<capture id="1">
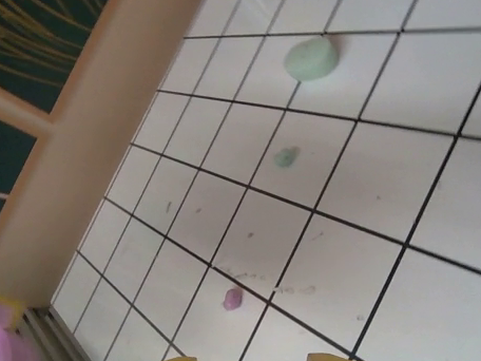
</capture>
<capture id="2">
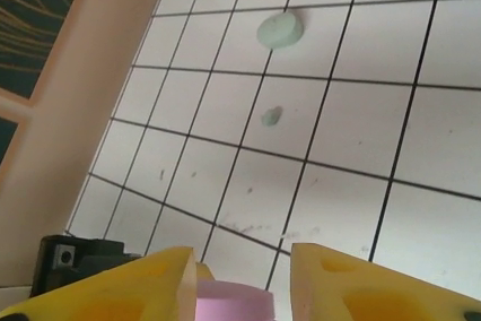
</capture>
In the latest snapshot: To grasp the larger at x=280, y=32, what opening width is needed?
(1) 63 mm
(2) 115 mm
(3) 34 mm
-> 1
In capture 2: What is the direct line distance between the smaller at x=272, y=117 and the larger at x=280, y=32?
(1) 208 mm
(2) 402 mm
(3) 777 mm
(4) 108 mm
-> 4
